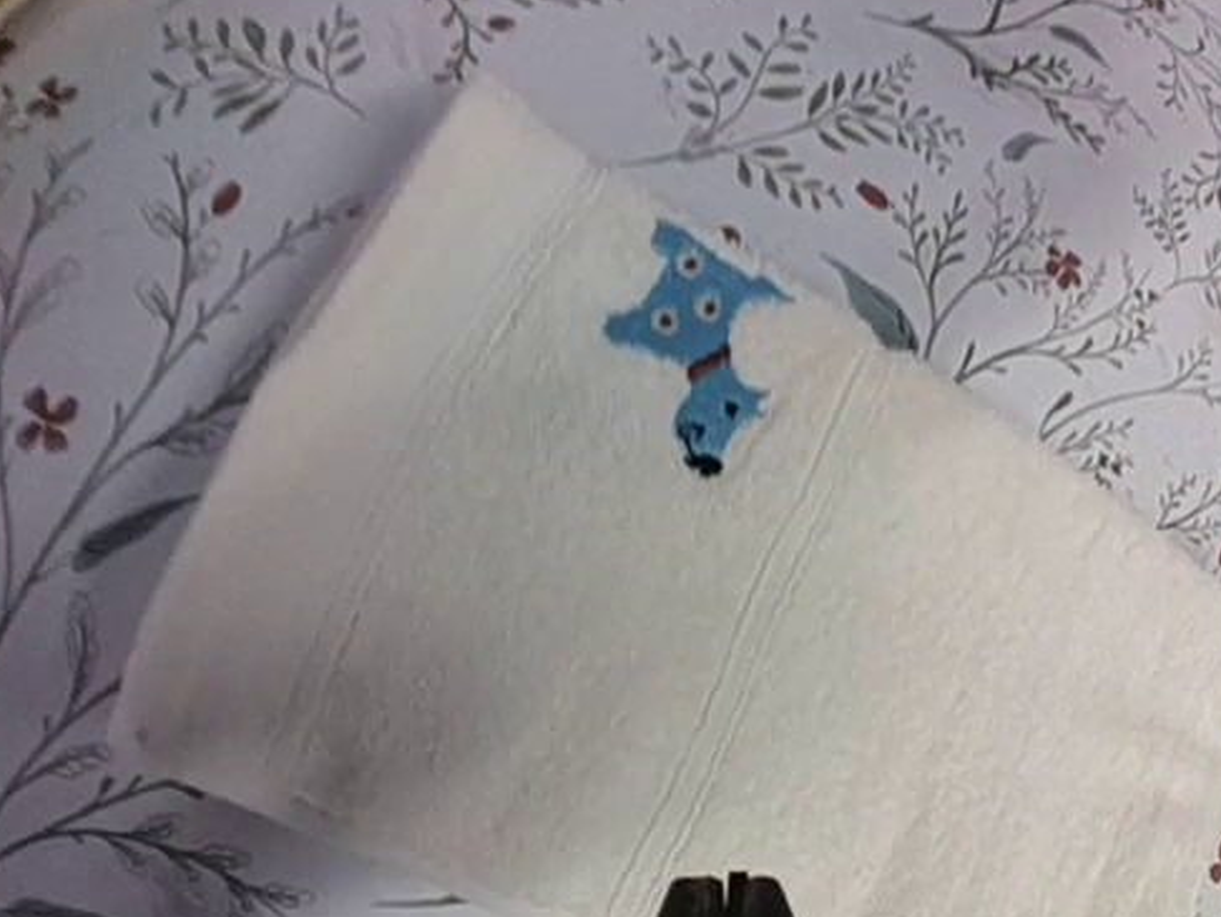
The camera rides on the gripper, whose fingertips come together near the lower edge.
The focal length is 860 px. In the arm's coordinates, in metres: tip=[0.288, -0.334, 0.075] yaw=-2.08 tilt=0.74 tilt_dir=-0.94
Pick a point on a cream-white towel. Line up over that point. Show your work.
Cream-white towel: pixel (594, 579)
Going straight down, the gripper lands at: (605, 819)
Offset right in the picture: about -0.003 m
Offset up in the picture: about 0.046 m
Picture right, in the arm's axes = (cos(yaw), sin(yaw)) = (cos(-2.08), sin(-2.08)) = (-0.487, -0.873)
Picture up, in the arm's axes = (-sin(yaw), cos(yaw)) = (0.873, -0.487)
Move = offset right * picture right + offset up * picture up = -0.003 * (-0.487, -0.873) + 0.046 * (0.873, -0.487) = (0.042, -0.020) m
New position = tip + move = (0.288, -0.334) + (0.042, -0.020) = (0.330, -0.354) m
Distance to move = sqrt(0.042^2 + (-0.020)^2) = 0.047 m
Lined up to begin with (within 0.02 m)? 0.047 >= 0.02, so no
